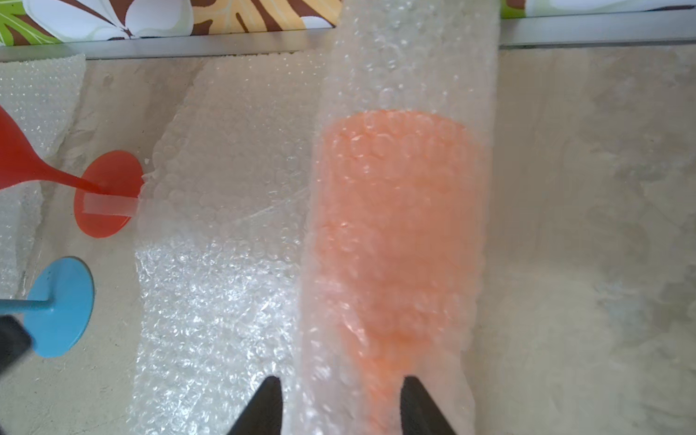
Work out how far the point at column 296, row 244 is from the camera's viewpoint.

Maybe 22.0 cm.

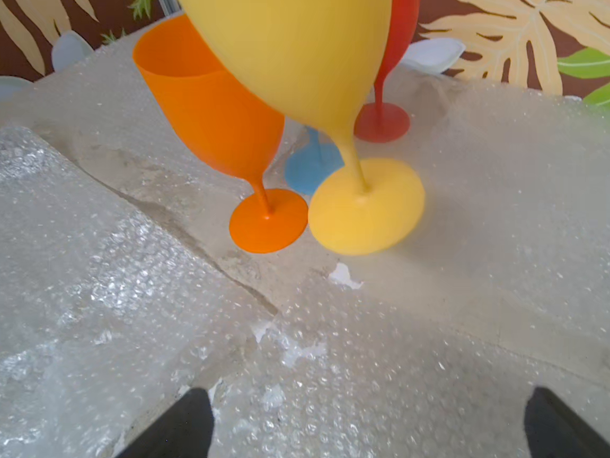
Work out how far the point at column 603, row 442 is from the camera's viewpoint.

Maybe 6.7 cm.

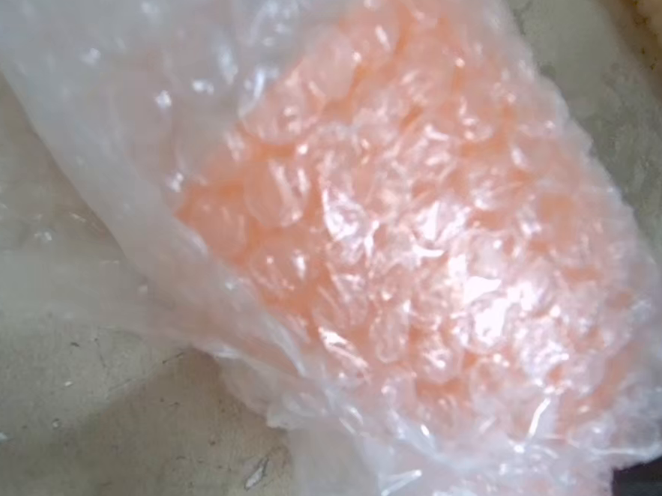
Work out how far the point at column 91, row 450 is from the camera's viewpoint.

Maybe 11.9 cm.

